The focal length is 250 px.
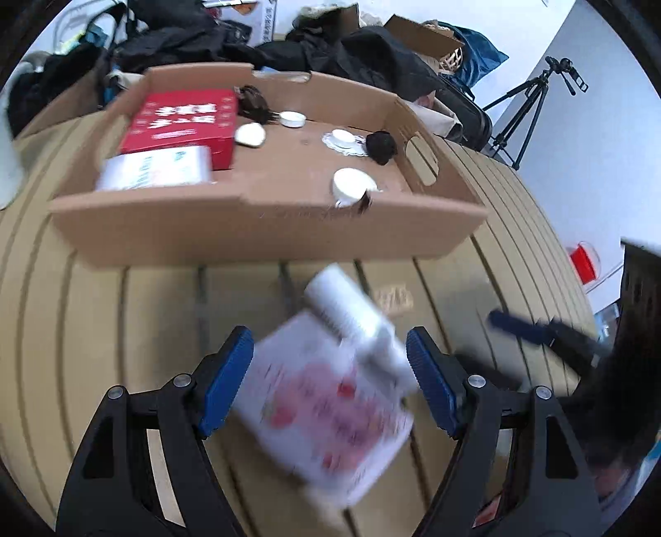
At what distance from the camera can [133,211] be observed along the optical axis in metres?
0.096

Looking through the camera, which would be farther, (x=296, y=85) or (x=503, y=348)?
(x=296, y=85)

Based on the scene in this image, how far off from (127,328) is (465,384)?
17.9 centimetres

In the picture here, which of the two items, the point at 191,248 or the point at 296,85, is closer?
the point at 191,248

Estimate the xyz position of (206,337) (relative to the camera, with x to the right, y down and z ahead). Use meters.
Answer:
(-0.073, 0.044, 0.136)

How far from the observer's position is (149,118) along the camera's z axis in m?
0.162

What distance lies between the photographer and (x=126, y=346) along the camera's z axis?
0.113 metres

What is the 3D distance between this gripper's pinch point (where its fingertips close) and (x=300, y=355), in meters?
0.022

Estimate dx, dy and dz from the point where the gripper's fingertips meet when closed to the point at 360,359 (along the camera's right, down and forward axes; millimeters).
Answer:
(20, 22, 13)

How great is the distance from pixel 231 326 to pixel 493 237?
333mm

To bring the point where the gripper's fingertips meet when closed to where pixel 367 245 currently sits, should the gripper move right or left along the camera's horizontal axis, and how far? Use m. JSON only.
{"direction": "right", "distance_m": 0.028}

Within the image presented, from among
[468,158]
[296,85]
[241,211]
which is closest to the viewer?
[241,211]

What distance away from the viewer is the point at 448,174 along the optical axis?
21.6cm

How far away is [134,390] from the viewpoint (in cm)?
10.3

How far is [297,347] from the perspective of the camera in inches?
5.29

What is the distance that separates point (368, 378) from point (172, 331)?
0.122 m

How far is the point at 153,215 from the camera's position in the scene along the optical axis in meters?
0.104

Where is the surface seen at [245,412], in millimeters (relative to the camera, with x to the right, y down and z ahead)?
(-40, 73, 104)

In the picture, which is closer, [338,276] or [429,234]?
[338,276]

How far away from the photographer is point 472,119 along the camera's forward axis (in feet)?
1.508

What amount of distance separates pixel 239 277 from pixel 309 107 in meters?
0.227

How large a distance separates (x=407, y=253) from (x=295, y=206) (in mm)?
116

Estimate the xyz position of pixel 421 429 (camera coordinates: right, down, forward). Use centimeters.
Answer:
(6.5, 11.6, 14.2)

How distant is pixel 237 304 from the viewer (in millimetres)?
153

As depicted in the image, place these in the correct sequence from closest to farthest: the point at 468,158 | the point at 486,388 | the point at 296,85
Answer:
the point at 486,388, the point at 296,85, the point at 468,158

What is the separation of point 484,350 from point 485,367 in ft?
0.056

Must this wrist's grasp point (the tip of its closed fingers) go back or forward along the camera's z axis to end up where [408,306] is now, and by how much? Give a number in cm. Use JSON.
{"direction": "forward", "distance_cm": 5.5}
